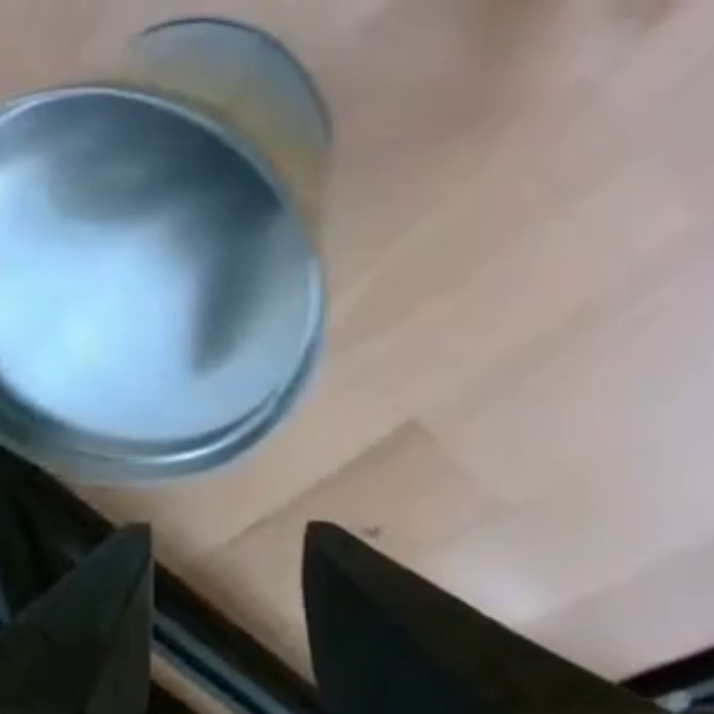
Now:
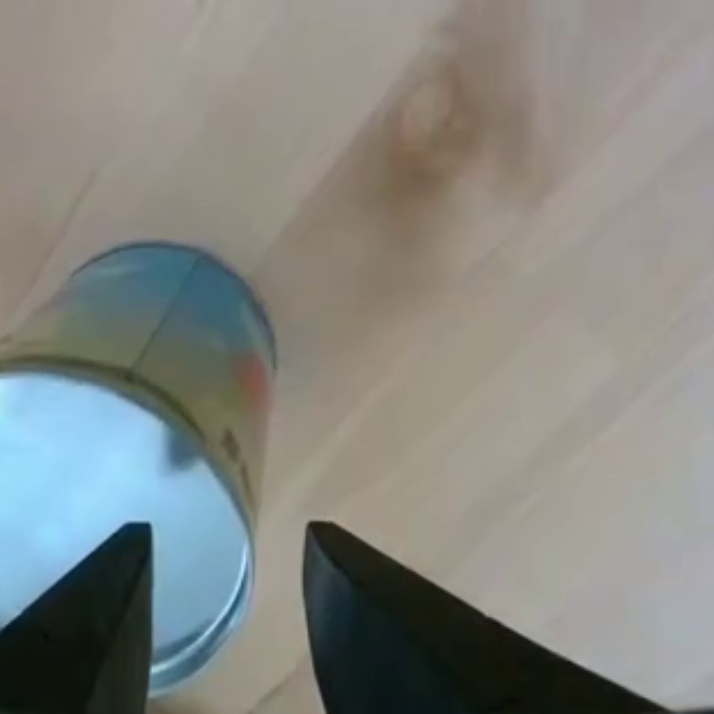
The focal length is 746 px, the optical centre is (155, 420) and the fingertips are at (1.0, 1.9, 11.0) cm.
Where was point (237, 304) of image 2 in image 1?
[303, 98]
